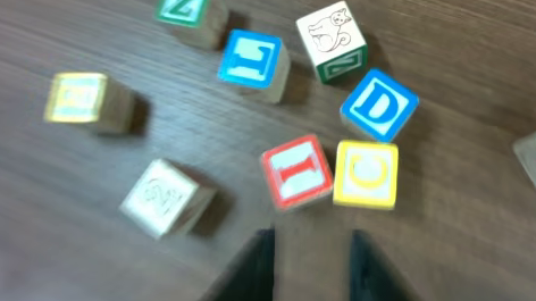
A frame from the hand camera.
From this photo, how wide is the red-faced cube @ (299, 178)? Approximately 3.1cm.
From this photo, how wide is the yellow cube @ (367, 161)? Approximately 3.0cm.
please estimate depth for the red-faced cube @ (299, 178) Approximately 18.3cm.
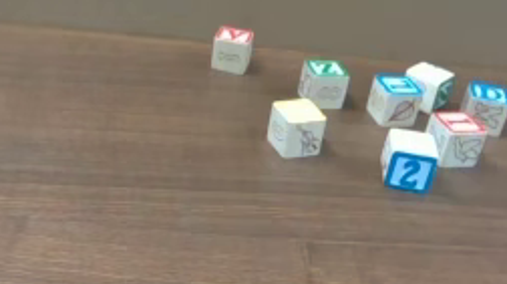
please estimate depth for the red-faced cube @ (457, 129) Approximately 46.1cm.
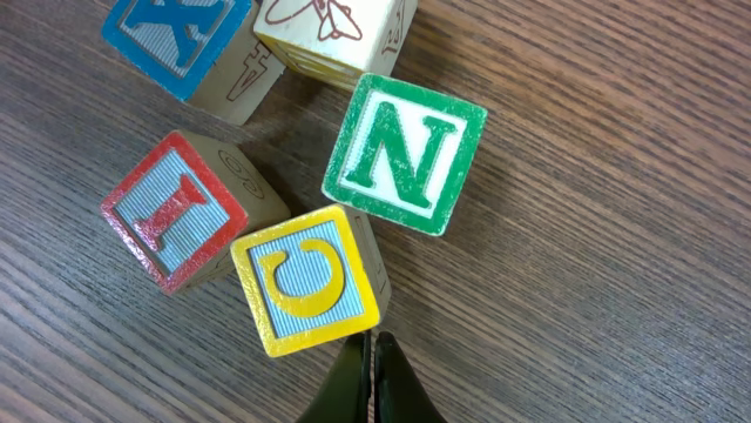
please estimate depth for the green cube @ (405, 148) Approximately 8.4cm.
